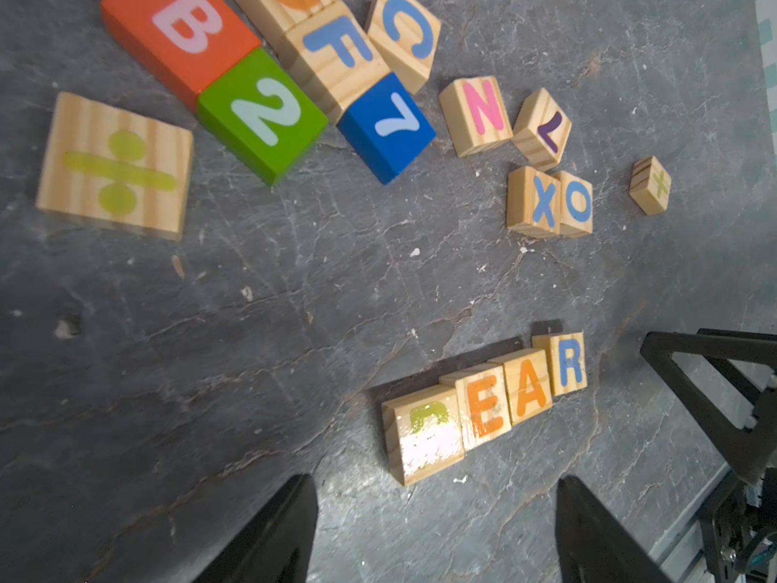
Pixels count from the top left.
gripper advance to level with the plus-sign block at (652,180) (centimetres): 20.6
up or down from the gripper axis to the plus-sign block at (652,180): up
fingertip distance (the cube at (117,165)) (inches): 4.8
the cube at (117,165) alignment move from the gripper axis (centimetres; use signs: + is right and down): (-8.7, -7.5)
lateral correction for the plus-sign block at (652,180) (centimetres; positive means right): 16.4
